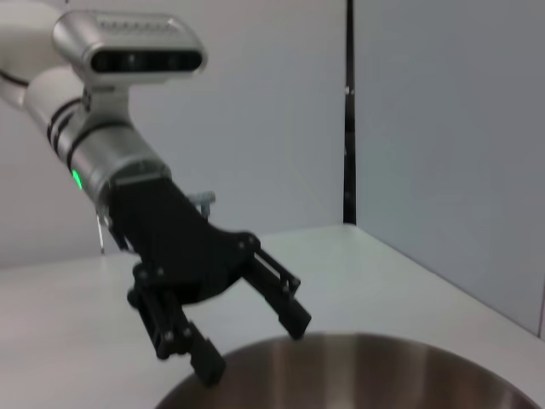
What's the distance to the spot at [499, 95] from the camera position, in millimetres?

551 mm.

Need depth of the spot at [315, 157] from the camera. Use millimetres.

891 mm.

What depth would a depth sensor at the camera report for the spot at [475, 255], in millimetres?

625 mm.

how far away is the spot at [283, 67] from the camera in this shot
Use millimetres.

829 mm.

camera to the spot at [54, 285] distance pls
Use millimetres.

712 mm.

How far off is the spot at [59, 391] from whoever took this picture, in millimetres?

495 mm.

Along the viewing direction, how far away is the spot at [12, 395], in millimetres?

490 mm.

